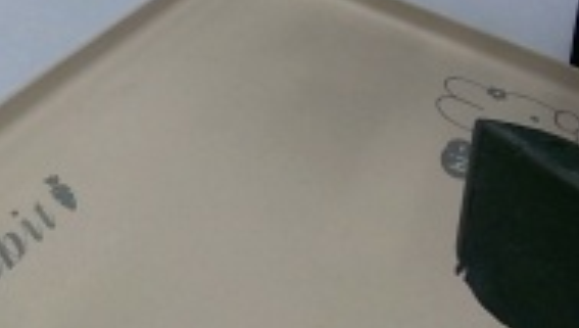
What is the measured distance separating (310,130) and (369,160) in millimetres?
31

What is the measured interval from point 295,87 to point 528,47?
0.182 meters

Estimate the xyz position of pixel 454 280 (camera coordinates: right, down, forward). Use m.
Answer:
(0.064, 0.046, 0.288)

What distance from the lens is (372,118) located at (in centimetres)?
35.4

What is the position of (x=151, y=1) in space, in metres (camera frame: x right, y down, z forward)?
(-0.077, -0.092, 0.364)

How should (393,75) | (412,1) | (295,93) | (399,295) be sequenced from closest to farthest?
(399,295) → (295,93) → (393,75) → (412,1)

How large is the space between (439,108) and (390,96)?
0.087 feet

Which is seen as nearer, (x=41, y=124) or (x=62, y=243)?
(x=62, y=243)

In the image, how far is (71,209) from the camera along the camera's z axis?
0.256m

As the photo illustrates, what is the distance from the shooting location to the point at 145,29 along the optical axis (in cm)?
35.9

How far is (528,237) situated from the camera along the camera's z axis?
92 millimetres

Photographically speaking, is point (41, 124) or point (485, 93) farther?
point (485, 93)

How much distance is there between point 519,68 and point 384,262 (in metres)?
0.194

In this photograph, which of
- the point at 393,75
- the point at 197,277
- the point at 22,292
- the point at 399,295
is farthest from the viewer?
the point at 393,75

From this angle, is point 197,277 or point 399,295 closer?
point 197,277

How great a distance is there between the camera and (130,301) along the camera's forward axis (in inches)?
9.24

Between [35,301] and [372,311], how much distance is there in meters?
0.124

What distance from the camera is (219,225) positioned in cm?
27.2

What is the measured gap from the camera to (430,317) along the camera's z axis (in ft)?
0.888

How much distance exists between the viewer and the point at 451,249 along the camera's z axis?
0.300 metres

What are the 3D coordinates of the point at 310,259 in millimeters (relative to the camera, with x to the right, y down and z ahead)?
(7, 37, 275)

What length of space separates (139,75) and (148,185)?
7.7cm

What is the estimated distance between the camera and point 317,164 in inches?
12.43
